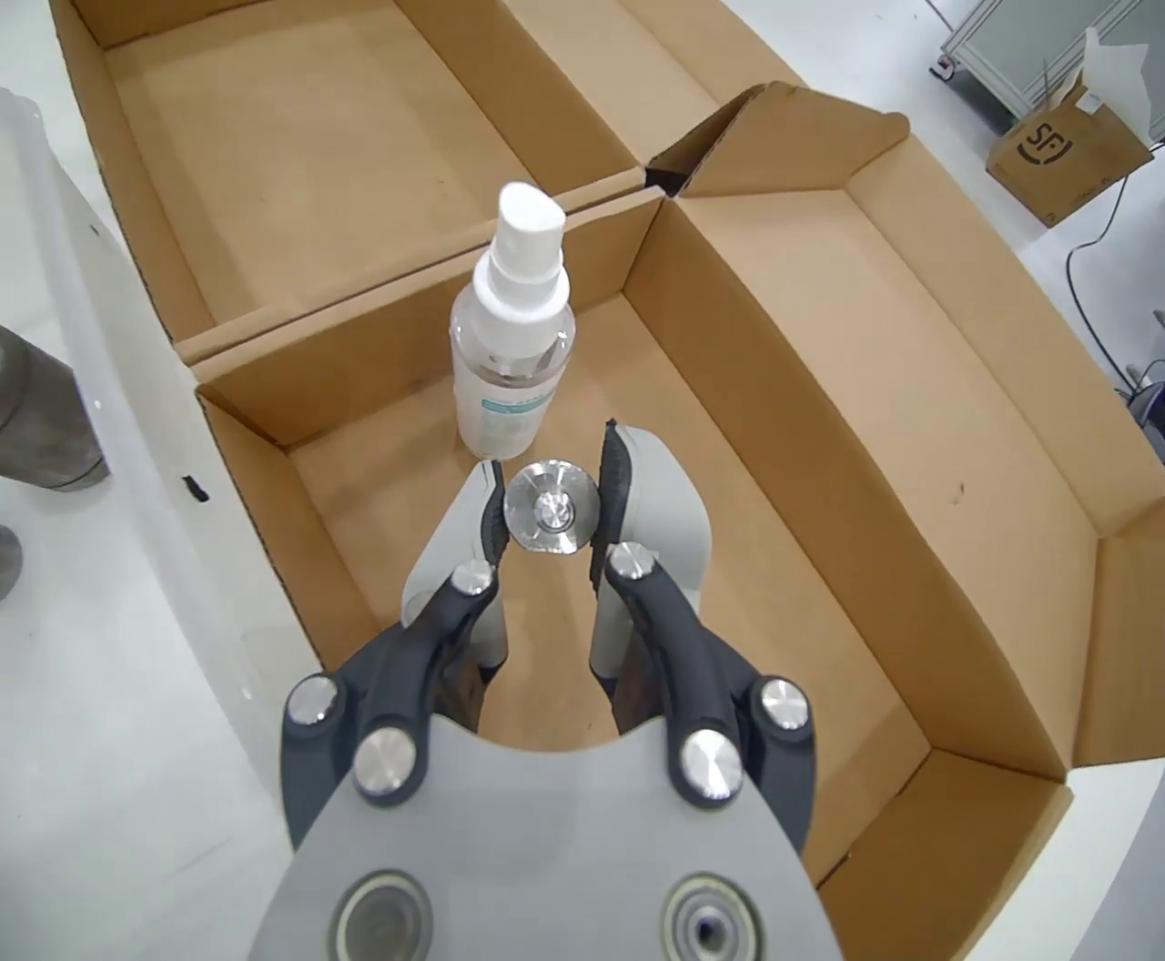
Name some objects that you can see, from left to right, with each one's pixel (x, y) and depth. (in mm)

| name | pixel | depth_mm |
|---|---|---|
| translucent plastic bin | [211, 566] | 106 |
| open brown cardboard box | [268, 164] | 241 |
| white spray bottle | [512, 329] | 117 |
| open brown cardboard box | [933, 514] | 181 |

